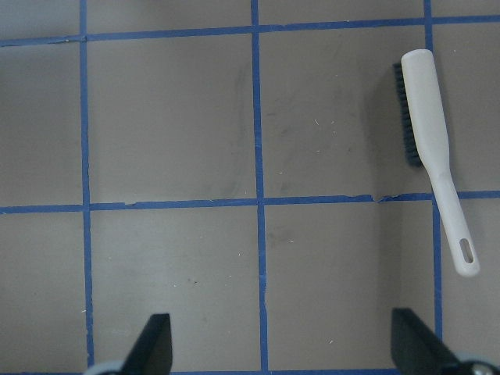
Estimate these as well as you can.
> how big is the brush handle seen at (x=464, y=255) lengthwise
[centimetres] Leave out the unit.
12.0
> What's the brush handle seen at (x=464, y=255)'s width, in centimetres? Leave out the unit.
2.4
